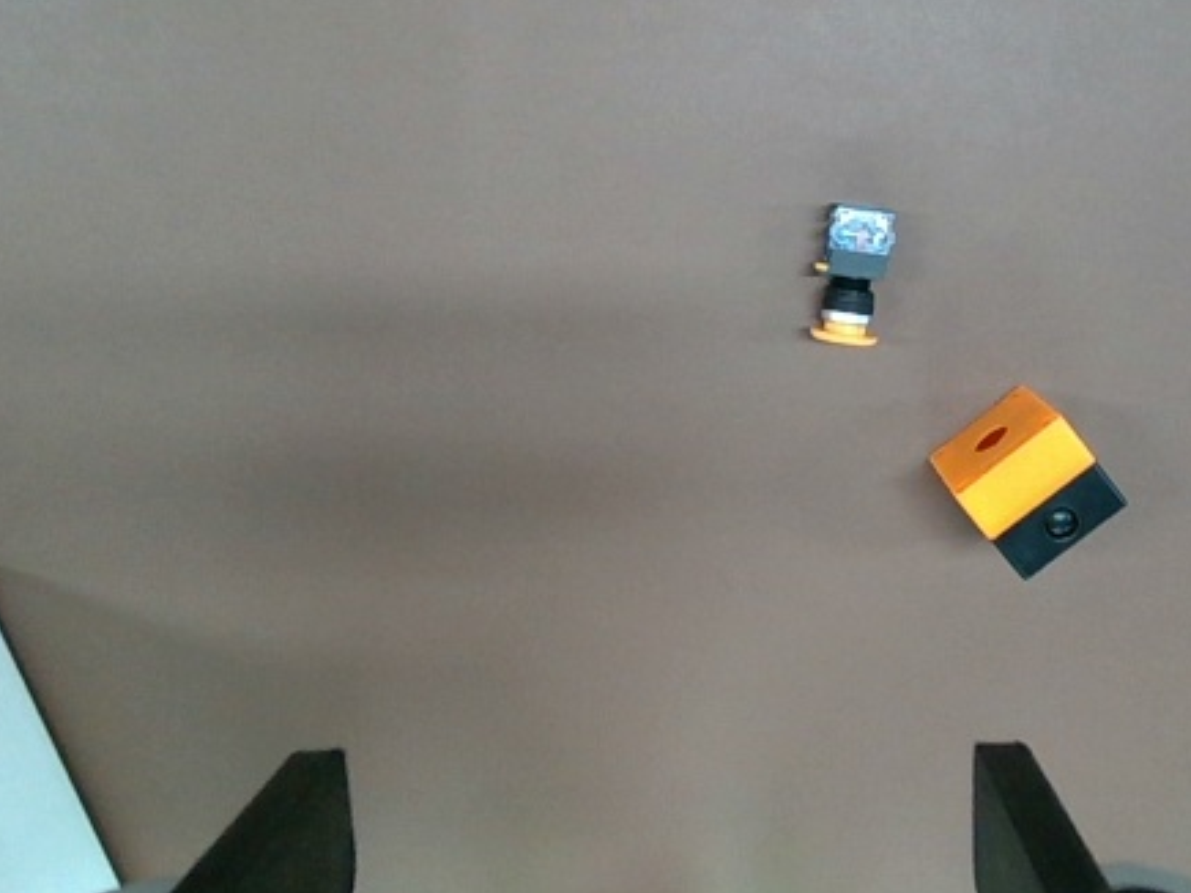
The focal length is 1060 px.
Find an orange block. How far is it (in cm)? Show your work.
Location: (1019, 456)
Edge pixels: (957, 500), (1064, 419)
Apparent size = √((1064 − 957)² + (500 − 419)²) = 134 px
Physical size ≈ 7.1 cm
Distance = focal length × physical size / apparent size = 1060 × 7.1 / 134 = 56.2 cm
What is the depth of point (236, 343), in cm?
61.7
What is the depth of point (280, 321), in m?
0.615
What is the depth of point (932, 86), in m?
0.593
